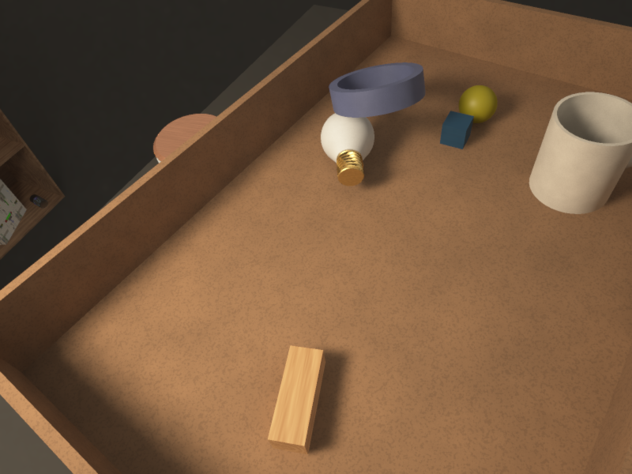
How far is the block at <297, 400> from the bulb at <347, 145>? -> Approximately 244 mm.
How far is the ball at <478, 103> from the point at <536, 103>? -> Approximately 91 mm.
How far is the point at <464, 317> from the point at <77, 443>? -> Approximately 288 mm.
